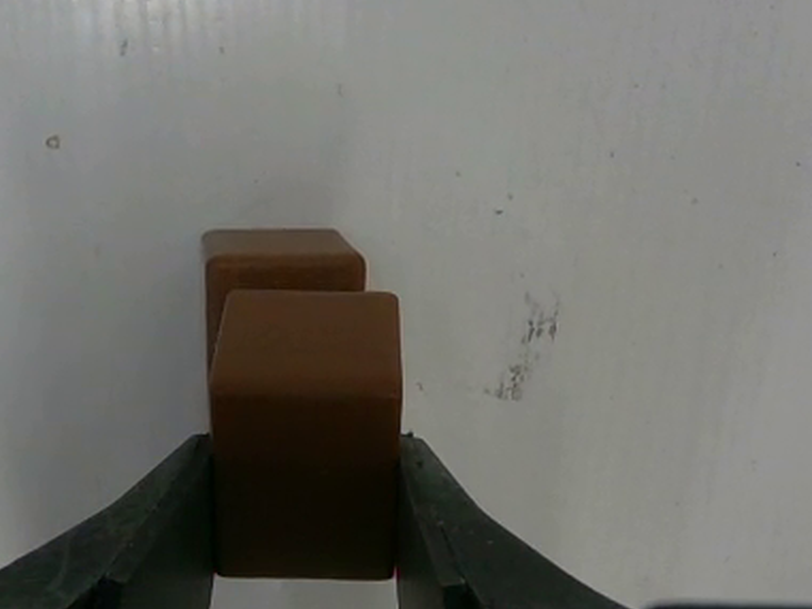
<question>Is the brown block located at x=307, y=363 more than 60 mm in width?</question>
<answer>nope</answer>
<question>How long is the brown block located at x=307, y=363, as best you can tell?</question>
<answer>In the real world, the longest dimension of the brown block located at x=307, y=363 is about 47 mm.</answer>
